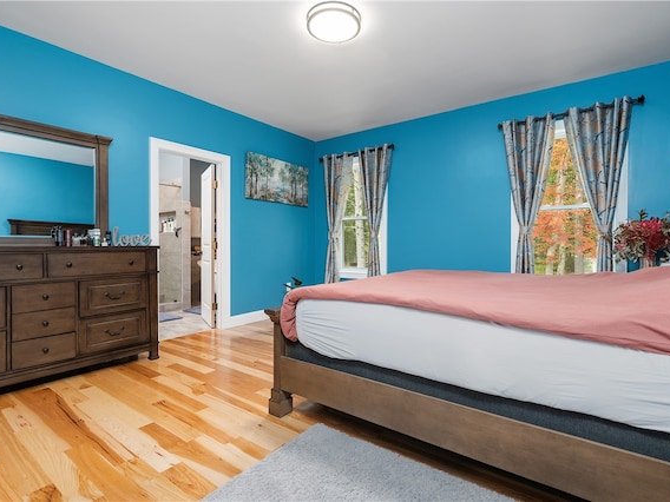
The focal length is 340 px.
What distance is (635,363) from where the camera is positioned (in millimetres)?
984

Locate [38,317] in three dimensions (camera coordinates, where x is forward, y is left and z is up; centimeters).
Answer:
(241, 207, -46)

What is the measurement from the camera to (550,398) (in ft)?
3.68

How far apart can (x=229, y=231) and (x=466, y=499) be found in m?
3.52

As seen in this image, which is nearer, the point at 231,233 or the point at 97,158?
the point at 97,158

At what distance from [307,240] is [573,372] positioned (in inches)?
170

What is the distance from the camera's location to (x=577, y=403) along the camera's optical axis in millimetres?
1076

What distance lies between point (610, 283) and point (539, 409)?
1137 millimetres

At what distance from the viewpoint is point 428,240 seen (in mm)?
4101

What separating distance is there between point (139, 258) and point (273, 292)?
6.43 ft

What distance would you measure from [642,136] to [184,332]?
16.3 ft

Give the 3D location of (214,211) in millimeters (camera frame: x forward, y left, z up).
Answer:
(4081, 1447, 475)

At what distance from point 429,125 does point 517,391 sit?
3575 mm

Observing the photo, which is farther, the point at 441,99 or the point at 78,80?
the point at 441,99

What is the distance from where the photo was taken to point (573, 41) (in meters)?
2.53

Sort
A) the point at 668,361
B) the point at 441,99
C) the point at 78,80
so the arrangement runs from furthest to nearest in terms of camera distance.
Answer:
the point at 441,99 → the point at 78,80 → the point at 668,361

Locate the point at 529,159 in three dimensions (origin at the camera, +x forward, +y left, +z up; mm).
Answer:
(3337, -1971, 927)

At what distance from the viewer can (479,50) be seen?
267 cm

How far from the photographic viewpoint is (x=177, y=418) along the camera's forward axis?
1970 mm

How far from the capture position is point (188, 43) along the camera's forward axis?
2678mm

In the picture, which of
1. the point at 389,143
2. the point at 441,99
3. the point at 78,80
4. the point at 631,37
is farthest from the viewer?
the point at 389,143

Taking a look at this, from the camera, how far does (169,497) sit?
4.45 ft

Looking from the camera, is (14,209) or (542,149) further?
(542,149)
